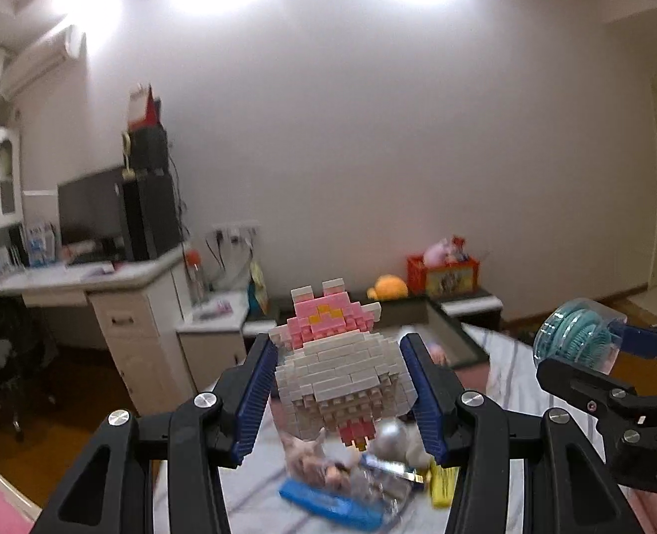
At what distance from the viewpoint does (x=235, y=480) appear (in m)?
0.254

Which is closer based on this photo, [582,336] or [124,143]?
[582,336]

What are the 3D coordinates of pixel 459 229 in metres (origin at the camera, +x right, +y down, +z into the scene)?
(0.714, -0.204, 1.557)

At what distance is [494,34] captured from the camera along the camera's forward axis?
4.061 ft

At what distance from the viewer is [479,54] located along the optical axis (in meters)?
1.283

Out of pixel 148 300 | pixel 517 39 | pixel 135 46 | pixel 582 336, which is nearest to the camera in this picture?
pixel 582 336

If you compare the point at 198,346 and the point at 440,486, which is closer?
the point at 440,486

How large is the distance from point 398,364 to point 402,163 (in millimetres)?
1499

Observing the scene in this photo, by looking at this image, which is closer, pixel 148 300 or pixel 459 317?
pixel 148 300

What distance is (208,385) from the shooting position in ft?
4.217

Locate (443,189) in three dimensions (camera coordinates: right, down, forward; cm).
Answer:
(60.0, -40.3, 149.3)

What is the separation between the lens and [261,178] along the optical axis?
1.424 metres

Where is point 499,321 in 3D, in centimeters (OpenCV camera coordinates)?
(81.5, 26.3, 128.9)

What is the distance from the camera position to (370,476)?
235 millimetres

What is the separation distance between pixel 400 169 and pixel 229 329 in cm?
109.5

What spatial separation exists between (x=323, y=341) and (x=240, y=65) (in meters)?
1.613

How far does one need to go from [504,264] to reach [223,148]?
5.579 feet

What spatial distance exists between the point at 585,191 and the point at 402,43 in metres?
1.580

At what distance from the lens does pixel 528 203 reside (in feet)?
5.060

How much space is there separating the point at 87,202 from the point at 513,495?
186.3 cm

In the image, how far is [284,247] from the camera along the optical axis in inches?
59.93

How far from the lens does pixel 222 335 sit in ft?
3.942

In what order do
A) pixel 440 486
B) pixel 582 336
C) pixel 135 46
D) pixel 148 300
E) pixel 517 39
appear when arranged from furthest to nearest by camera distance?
pixel 517 39, pixel 135 46, pixel 148 300, pixel 440 486, pixel 582 336
